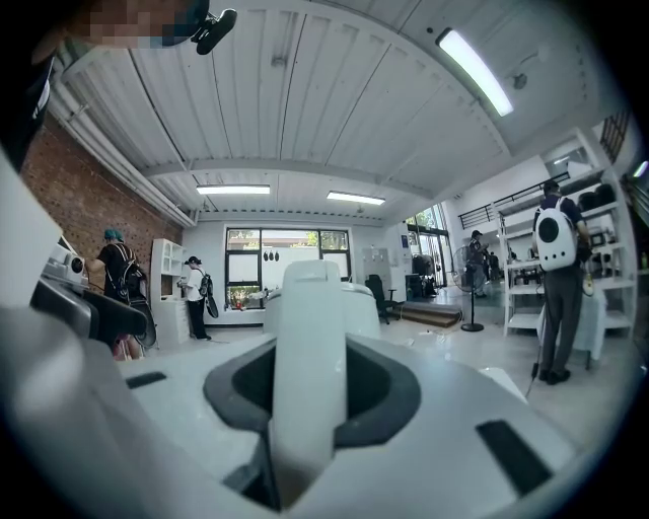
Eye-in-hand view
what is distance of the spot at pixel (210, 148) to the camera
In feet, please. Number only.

5.1

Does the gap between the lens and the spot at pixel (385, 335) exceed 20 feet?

no

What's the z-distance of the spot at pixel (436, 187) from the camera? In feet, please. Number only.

8.7

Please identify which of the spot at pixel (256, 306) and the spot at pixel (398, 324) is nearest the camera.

spot at pixel (398, 324)

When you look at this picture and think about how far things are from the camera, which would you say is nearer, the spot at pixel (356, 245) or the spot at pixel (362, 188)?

spot at pixel (362, 188)

